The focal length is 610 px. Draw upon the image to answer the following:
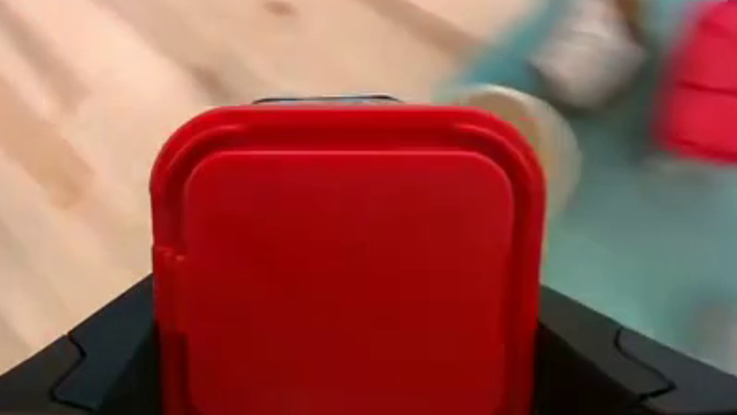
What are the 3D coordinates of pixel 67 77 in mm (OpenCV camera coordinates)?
(-225, -98, 425)

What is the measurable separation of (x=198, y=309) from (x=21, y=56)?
0.461 m

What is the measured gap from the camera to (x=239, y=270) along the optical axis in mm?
72

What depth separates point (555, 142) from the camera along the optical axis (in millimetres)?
238

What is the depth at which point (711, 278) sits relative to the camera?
12.85 inches

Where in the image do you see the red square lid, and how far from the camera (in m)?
[174,317], 0.073 m

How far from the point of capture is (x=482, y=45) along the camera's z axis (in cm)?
35.8

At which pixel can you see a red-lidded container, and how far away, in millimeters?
(348, 291), 73 millimeters

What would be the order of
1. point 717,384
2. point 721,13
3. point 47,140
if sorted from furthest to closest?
point 47,140 > point 721,13 > point 717,384

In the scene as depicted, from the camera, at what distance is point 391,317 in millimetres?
74

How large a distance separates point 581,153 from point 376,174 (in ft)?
0.968

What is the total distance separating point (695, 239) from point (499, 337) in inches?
11.50

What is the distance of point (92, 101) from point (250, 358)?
40.5 cm

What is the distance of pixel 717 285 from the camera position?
326 millimetres

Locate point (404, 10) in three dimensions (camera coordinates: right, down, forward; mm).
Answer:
(21, -119, 369)

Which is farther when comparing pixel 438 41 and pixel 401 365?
pixel 438 41

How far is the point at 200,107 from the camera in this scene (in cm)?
39.8

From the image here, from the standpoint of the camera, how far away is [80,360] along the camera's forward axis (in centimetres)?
6.4
